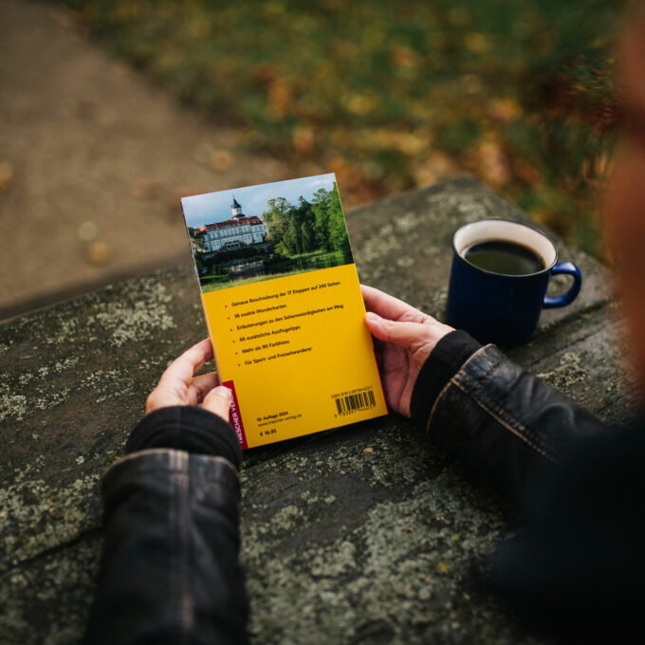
<question>How far apart are the yellow book at 284,308 and the blue enamel mug at 504,290 in real space, point to point, in metres? No need to be exact.</question>
<answer>0.17 m</answer>
<question>length the yellow book please
Use metres. No need to be exact.</question>
<answer>0.18 m</answer>
<question>I'd like to know the width of the blue enamel mug. Use metres. No need to be exact.</question>
<answer>0.10 m</answer>
<question>Check whether the width of the yellow book is under 0.2 m. (yes/no)</question>
<answer>yes</answer>
